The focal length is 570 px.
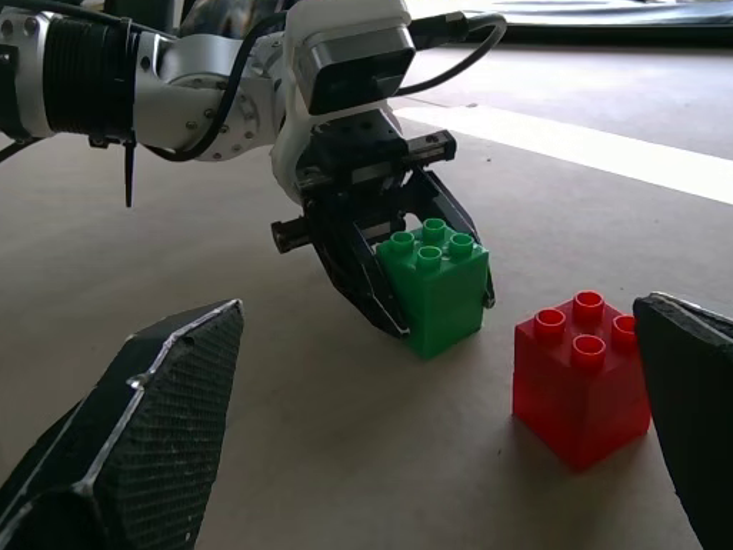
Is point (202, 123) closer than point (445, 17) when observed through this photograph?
No

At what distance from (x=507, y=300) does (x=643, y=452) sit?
0.087m

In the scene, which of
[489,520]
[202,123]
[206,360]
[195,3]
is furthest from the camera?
[195,3]

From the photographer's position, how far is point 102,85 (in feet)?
0.916

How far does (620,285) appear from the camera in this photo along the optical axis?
0.237 metres

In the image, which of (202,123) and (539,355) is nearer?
(539,355)

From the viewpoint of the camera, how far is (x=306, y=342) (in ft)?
0.769

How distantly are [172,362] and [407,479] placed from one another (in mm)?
115

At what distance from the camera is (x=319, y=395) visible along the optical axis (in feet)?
0.685

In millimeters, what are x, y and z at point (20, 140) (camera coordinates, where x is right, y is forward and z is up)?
(-177, 295, 69)

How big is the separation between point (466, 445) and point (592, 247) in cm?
13.0

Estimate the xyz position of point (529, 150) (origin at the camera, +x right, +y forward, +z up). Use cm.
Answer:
(10.9, 37.4, 8.3)

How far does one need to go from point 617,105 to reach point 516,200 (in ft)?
0.600

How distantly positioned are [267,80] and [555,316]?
0.204 m

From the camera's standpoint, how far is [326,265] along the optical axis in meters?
0.246

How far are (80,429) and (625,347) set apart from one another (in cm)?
13.7

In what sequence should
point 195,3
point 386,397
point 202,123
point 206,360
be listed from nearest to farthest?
point 206,360
point 386,397
point 202,123
point 195,3

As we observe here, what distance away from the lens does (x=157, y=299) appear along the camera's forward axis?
0.903 ft

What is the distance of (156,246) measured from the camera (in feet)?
1.050

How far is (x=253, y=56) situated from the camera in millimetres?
295

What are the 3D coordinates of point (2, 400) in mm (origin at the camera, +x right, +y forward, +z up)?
(-142, 229, -49)

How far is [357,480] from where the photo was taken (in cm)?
17.5

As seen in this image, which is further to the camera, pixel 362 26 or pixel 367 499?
pixel 362 26
